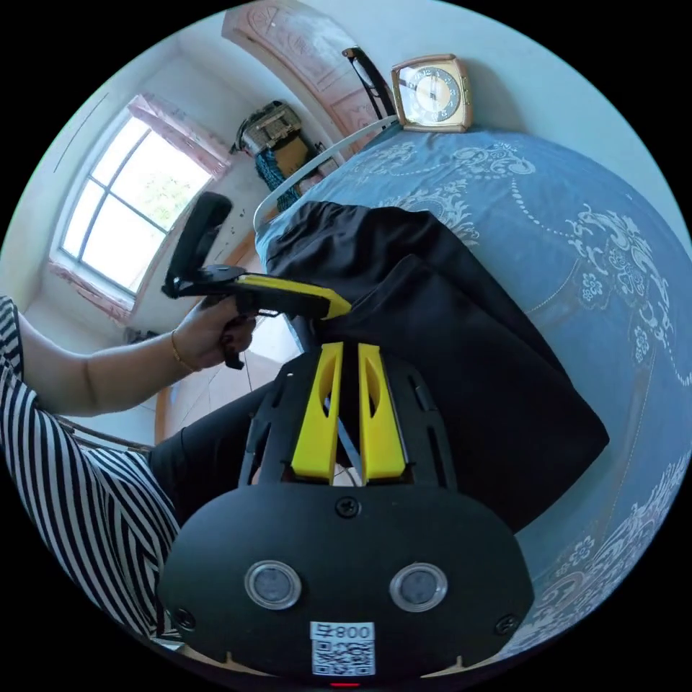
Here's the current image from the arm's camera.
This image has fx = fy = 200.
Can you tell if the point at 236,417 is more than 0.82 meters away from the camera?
no
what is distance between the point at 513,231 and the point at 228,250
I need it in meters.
3.694 meters
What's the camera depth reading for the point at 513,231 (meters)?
0.264 meters
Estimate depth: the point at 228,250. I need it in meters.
2.762 meters
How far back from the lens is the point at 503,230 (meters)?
0.276 meters
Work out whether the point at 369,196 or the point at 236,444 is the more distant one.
the point at 369,196
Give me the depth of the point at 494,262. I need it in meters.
0.271 meters
